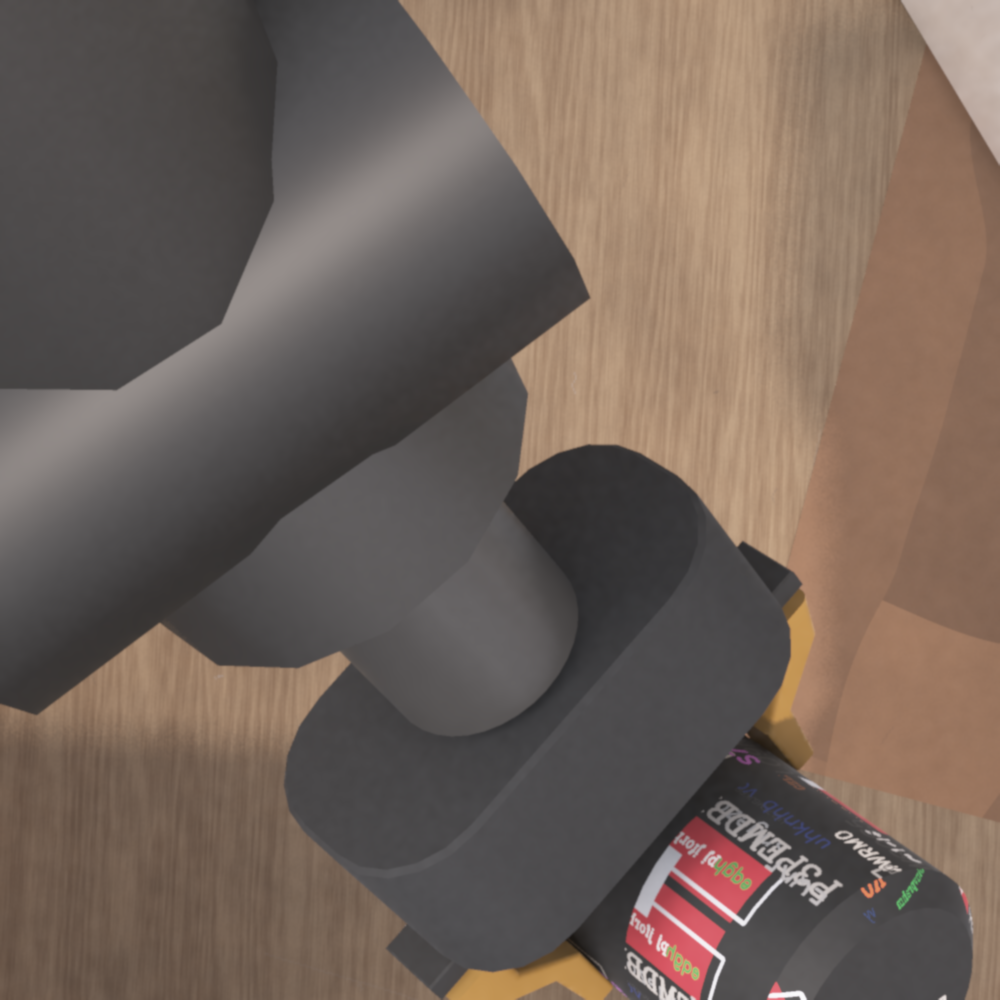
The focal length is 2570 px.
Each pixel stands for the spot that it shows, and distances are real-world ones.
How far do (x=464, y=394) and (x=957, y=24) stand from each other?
0.386 meters

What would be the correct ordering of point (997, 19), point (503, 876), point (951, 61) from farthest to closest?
point (951, 61) → point (997, 19) → point (503, 876)

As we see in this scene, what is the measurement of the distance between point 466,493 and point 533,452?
384 millimetres

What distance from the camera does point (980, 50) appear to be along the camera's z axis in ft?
2.541

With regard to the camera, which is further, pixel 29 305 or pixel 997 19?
pixel 997 19

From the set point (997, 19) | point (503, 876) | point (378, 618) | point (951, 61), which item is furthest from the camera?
point (951, 61)

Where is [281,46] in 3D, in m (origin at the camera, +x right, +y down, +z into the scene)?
(-0.033, -0.068, 0.383)

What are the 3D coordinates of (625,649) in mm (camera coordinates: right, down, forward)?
(25, 30, 511)

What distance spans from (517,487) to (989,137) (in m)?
0.332

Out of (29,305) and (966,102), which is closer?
(29,305)

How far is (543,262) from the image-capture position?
409mm

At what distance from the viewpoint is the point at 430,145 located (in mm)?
388

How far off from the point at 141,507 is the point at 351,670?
149mm

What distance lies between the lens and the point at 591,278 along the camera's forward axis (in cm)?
83.4

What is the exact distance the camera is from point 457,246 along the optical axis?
0.397 m

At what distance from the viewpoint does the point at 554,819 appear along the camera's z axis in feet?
1.695

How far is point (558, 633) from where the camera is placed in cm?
51.0

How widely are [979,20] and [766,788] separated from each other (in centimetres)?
29.2

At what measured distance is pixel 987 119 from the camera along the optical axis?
0.812 m

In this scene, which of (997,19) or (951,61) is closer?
(997,19)

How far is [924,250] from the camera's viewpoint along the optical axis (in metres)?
0.833

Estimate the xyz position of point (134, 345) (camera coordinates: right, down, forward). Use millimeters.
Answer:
(-54, -23, 381)
